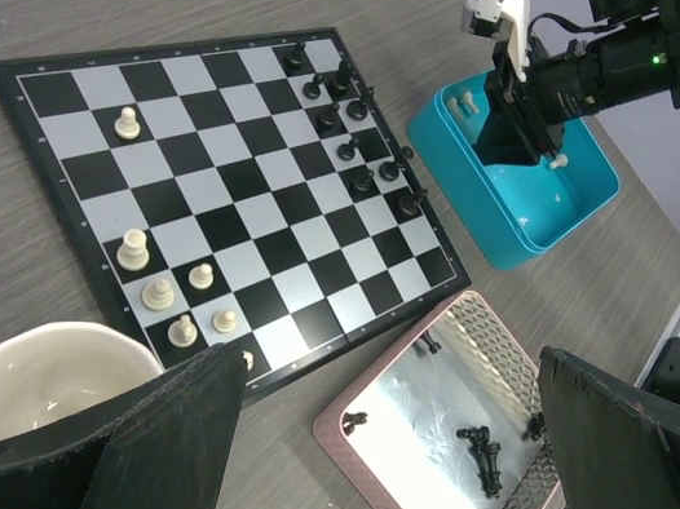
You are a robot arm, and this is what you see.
Best lateral move for the gripper to clear the off-white chessman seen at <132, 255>: right.
In the camera's frame, moving the off-white chessman seen at <132, 255> to where the board seen at <233, 180> is takes 4.5 cm right, 6.2 cm up and 6.3 cm forward.
Relative to the off-white pawn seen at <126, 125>, the gripper is on the right.
the depth move for the off-white chessman to reach the blue tray seen at <499, 207>, relative to the camera, is farther
